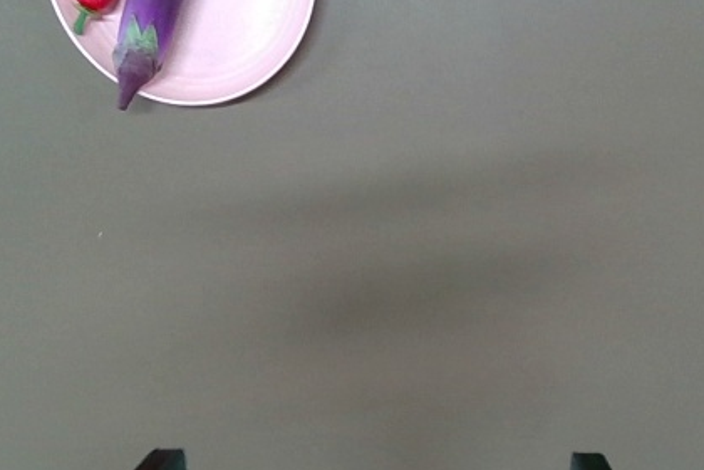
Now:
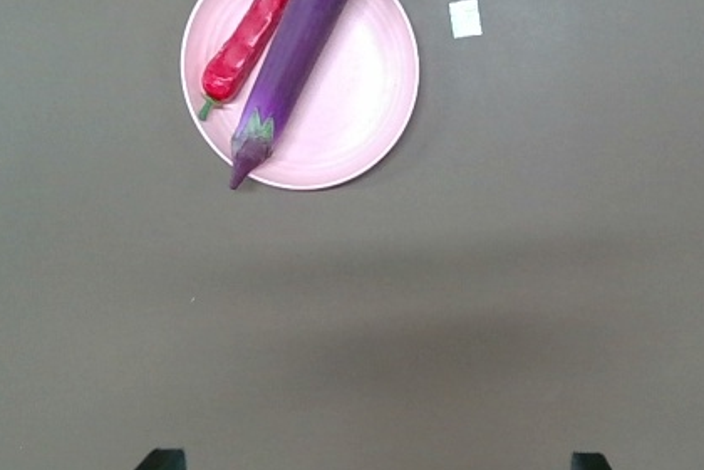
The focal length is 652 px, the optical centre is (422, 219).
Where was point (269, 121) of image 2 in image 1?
[149, 29]
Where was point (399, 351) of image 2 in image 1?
[325, 273]
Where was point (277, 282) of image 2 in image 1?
[187, 209]
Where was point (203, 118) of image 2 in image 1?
[79, 31]
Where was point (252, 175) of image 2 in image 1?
[142, 93]
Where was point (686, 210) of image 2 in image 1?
[619, 103]
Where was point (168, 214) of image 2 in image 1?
[57, 142]
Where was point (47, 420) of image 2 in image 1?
out of view
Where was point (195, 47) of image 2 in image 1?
out of view
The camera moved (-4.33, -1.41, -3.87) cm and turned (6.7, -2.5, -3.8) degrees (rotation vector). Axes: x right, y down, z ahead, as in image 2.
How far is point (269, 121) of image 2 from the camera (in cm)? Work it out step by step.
Match in image 1: (149, 29)
Lens distortion: small
Corrected for the turn = (149, 29) rotated by (-6.7, 2.5, 3.8) degrees = (199, 96)
Shift in x = 199 - 269 = -70 px
Pixels from centre = 199 - 422 = -223 px
Depth = (focal length × move right - pixels from centre × move ahead) / shift = (652 × (-4.33) - (-223) × (-3.87)) / (-70) = (-2823.16 - 863.01) / (-70) = -3686.17 / (-70) = 52.7 cm
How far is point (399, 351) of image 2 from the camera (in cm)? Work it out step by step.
Match in image 1: (325, 273)
Lens distortion: small
Corrected for the turn = (325, 273) rotated by (-6.7, 2.5, 3.8) degrees = (347, 345)
Shift in x = 347 - 399 = -52 px
Pixels from centre = 347 - 422 = -75 px
Depth = (focal length × move right - pixels from centre × move ahead) / shift = (652 × (-4.33) - (-75) × (-3.87)) / (-52) = (-2823.16 - 290.25) / (-52) = -3113.41 / (-52) = 59.9 cm
